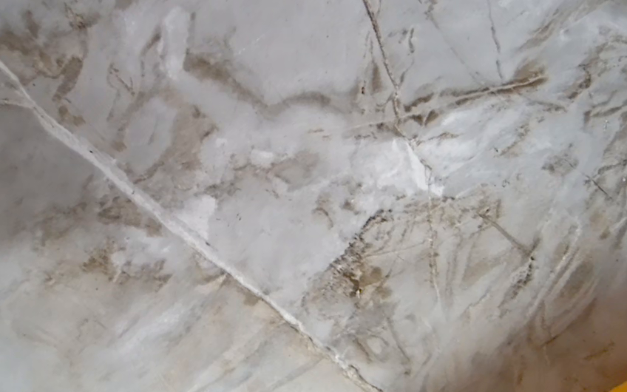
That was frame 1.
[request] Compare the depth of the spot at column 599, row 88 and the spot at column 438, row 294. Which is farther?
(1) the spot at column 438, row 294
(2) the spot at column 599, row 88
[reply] 2
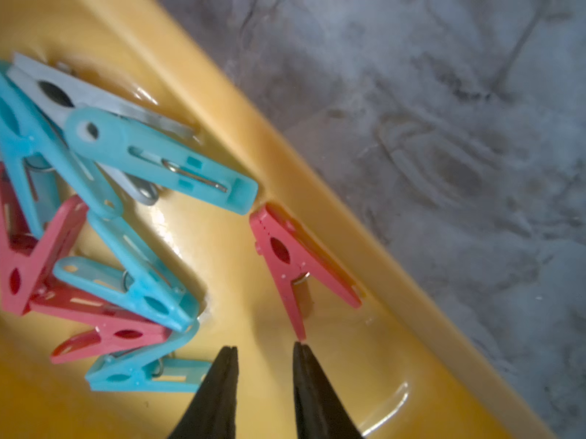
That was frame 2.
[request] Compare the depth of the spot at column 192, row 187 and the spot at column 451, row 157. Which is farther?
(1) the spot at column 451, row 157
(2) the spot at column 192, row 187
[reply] 1
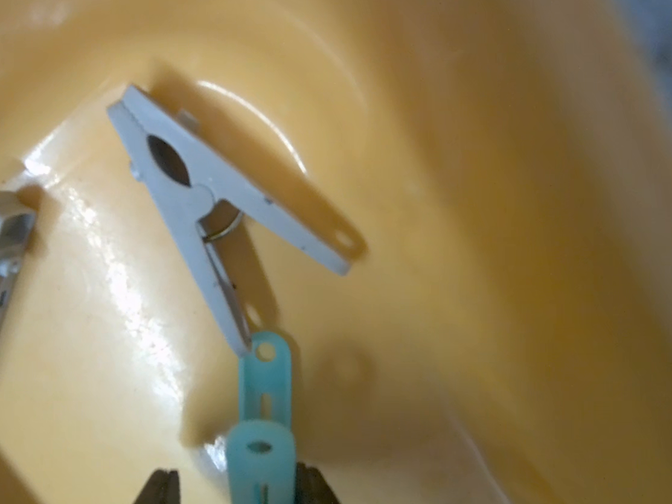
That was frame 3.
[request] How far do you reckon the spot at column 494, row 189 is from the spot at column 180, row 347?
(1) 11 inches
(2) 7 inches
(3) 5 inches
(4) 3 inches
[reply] 4
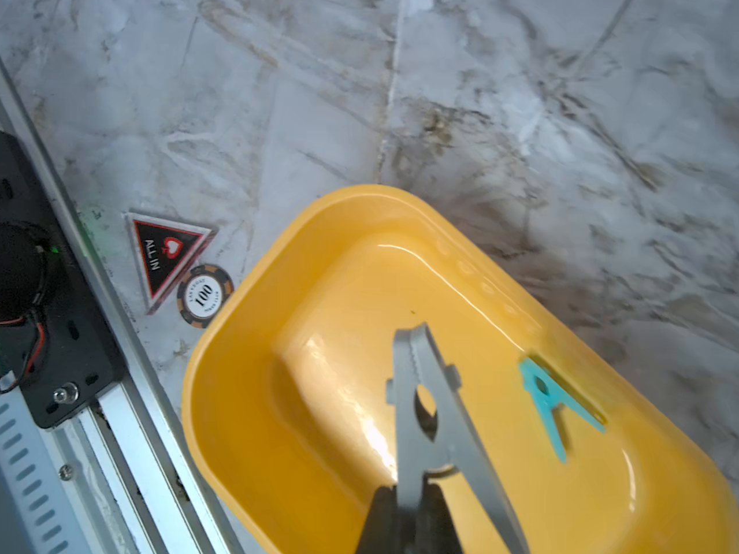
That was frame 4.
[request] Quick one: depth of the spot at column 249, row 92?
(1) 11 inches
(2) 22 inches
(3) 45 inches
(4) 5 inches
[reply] 1
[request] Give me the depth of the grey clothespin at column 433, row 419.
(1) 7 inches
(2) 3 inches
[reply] 2
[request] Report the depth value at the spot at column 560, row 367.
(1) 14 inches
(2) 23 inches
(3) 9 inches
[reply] 3
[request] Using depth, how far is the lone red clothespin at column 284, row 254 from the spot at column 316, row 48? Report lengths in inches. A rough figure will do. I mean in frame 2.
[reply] 3 inches
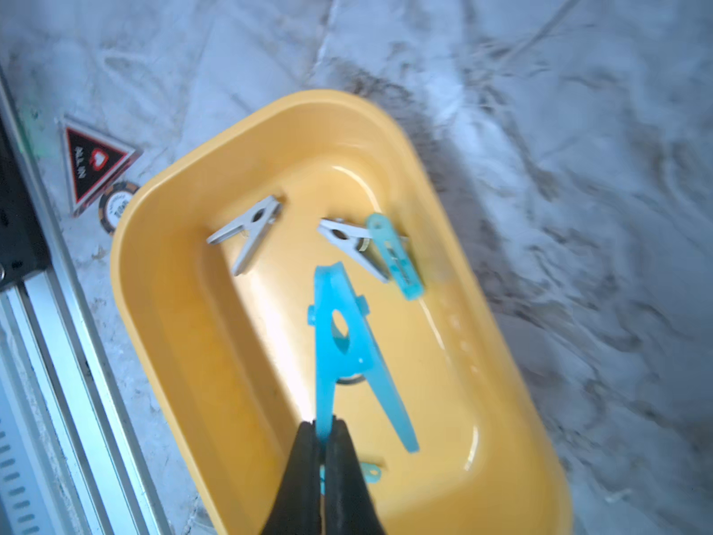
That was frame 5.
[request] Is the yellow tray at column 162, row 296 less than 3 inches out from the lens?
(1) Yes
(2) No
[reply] 2
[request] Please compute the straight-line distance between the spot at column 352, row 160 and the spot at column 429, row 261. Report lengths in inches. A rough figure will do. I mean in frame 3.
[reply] 1 inch
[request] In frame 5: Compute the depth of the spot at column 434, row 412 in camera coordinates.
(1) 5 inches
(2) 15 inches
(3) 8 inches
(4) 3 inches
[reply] 3
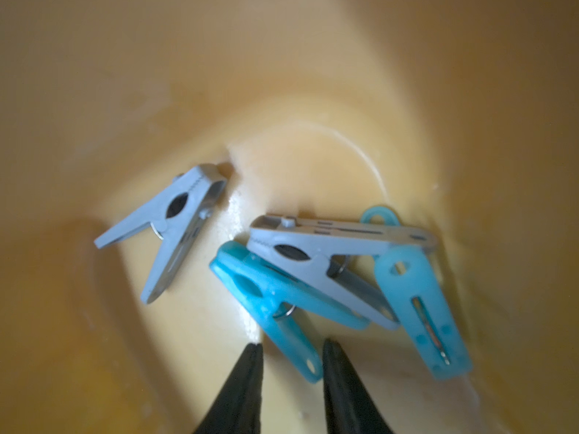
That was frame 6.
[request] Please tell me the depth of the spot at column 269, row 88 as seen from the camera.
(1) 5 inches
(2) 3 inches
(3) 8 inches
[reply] 2
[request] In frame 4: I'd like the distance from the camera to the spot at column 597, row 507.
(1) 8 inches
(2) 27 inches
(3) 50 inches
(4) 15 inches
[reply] 1
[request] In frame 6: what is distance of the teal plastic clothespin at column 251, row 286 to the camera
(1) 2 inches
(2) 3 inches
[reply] 2
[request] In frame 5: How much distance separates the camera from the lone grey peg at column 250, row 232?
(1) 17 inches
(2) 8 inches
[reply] 2
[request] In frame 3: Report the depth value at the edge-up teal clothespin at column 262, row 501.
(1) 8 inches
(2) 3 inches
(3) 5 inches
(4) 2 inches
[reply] 2
